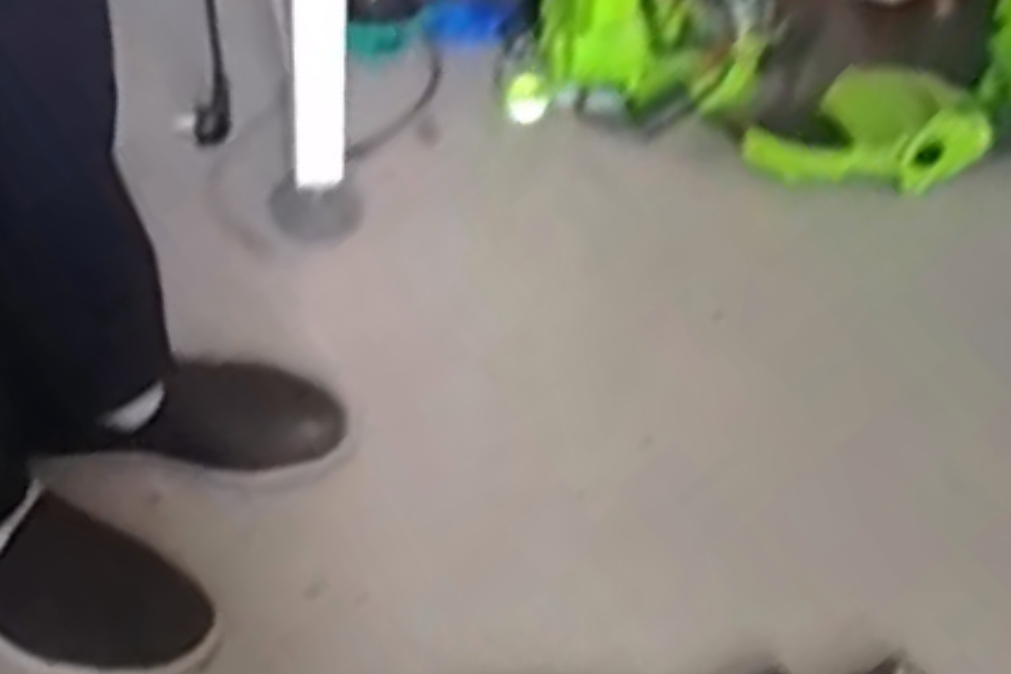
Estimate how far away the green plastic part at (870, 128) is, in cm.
130.8
